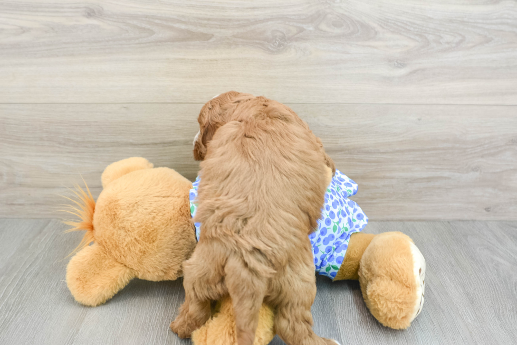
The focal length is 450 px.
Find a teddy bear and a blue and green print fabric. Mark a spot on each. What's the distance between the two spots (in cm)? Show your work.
Teddy bear: pixel (171, 233), depth ≈ 48.1 cm
Blue and green print fabric: pixel (328, 224), depth ≈ 48.6 cm
Offset in the image plane ≈ 17.0 cm
Depth offset = 48.6 - 48.1 = 0.5 cm
Straight-line distance = √(offset in the image plane² + depth offset²) = √(17.0² + 0.5²) = 17.0 cm
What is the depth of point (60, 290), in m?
0.518
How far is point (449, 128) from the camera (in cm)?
60.6
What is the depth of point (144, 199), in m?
0.487
